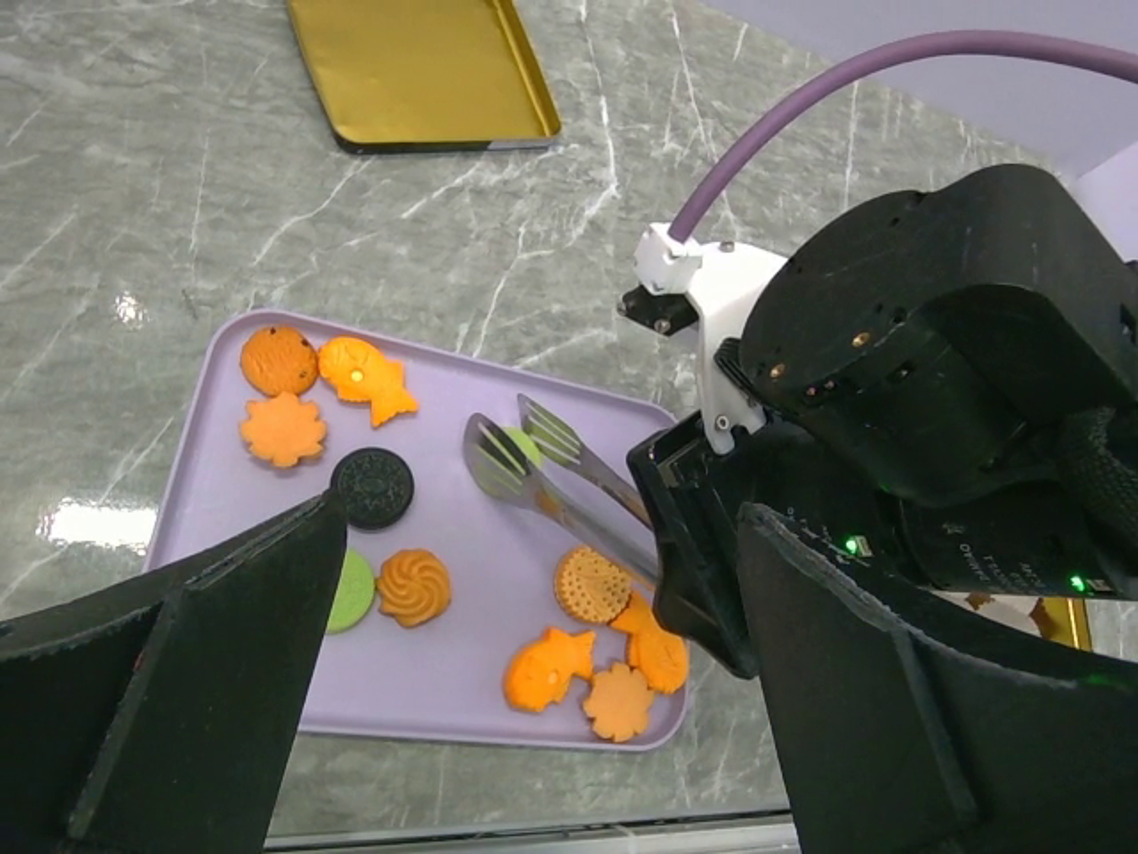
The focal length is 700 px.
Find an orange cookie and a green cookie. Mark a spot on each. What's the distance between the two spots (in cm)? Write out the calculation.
Orange cookie: at (278, 356), depth ≈ 39.1 cm
Green cookie: at (358, 586), depth ≈ 37.0 cm
Difference in the image plane ≈ 13.5 cm
Depth difference = 39.1 - 37.0 = 2.1 cm
Straight-line distance = √(difference in the image plane² + depth difference²) = √(13.5² + 2.1²) = 13.7 cm
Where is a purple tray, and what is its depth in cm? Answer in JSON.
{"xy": [388, 680], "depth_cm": 36.8}
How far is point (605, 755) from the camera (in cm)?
40.5
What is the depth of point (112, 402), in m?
0.36
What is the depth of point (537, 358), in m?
0.47
